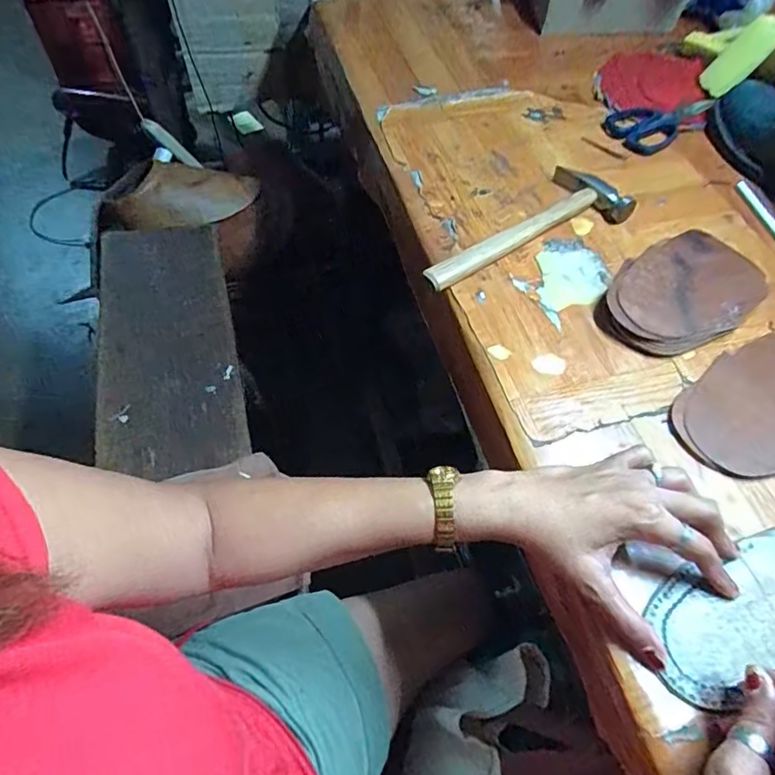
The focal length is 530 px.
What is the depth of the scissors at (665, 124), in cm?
66.7
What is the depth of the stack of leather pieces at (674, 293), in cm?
49.1
